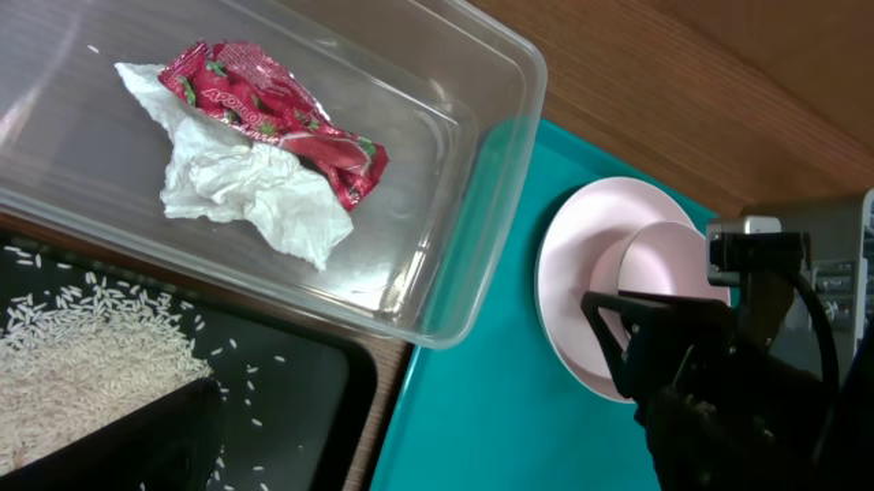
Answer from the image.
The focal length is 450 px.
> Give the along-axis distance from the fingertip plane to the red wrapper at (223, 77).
roughly 19.8 centimeters
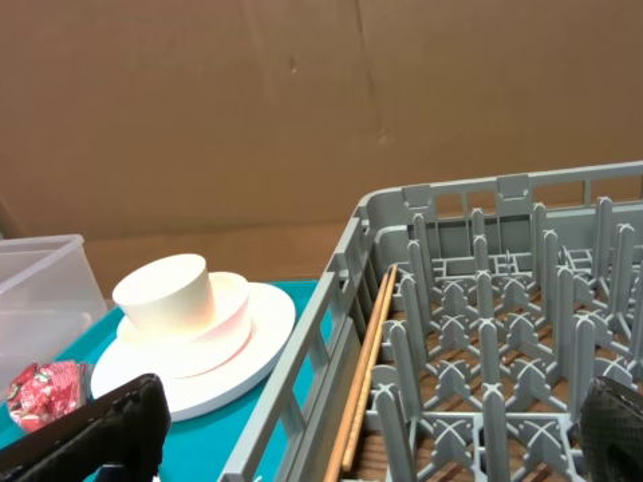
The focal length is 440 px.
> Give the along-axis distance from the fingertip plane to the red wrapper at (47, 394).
roughly 21.1 centimeters
